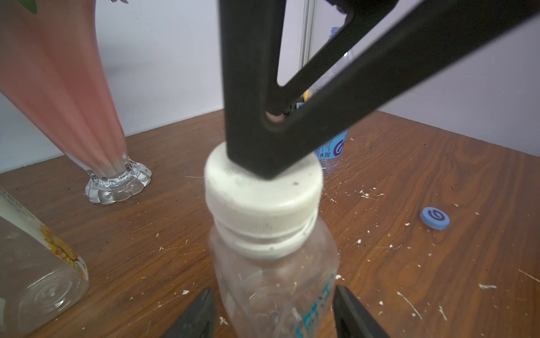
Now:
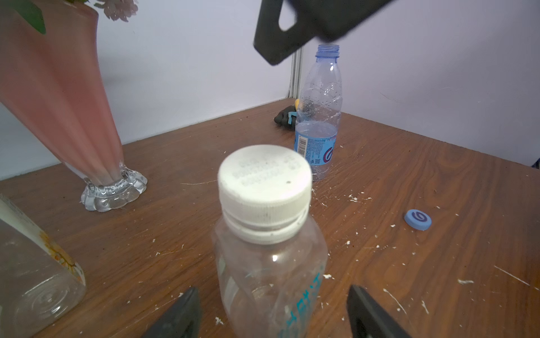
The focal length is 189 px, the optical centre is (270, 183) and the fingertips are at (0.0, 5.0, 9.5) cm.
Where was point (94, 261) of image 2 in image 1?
[98, 255]
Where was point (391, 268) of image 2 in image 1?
[405, 270]
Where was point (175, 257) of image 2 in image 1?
[179, 252]
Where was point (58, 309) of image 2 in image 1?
[62, 303]
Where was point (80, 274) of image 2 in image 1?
[82, 269]
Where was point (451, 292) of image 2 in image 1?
[471, 298]
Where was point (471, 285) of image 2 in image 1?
[494, 290]
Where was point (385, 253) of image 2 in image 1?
[398, 253]
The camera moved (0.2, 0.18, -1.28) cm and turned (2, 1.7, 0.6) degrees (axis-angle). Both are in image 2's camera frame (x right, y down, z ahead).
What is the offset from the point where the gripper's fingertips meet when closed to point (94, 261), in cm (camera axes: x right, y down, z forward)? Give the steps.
In image 1: (98, 255)
Lens distortion: small
Without the rotation = (98, 255) rotated by (-2, -1.7, -0.6) degrees = (86, 267)
Parallax in x = 86 - 94 = -8 px, too small to triangulate
Estimated depth ≈ 22.8 cm
Right of the camera ≈ -21.3 cm
Down from the camera ≈ 8.7 cm
From the fingertips = (right, down, depth) - fingertips = (-21.3, 8.7, 22.8) - (0.0, 5.0, 9.5) = (-21.3, 3.7, 13.3) cm
Is that point where the fingertips would close? no
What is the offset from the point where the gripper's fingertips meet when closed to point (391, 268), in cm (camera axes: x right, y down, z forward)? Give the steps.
In image 1: (405, 270)
Lens distortion: small
Without the rotation = (405, 270) rotated by (-2, -1.7, -0.6) degrees = (400, 275)
Parallax in x = 400 - 391 = 9 px, too small to triangulate
Estimated depth ≈ 23.0 cm
Right of the camera ≈ 14.8 cm
Down from the camera ≈ 9.6 cm
From the fingertips = (right, down, depth) - fingertips = (14.8, 9.6, 23.0) - (0.0, 5.0, 9.5) = (14.8, 4.6, 13.5) cm
Is that point where the fingertips would close? no
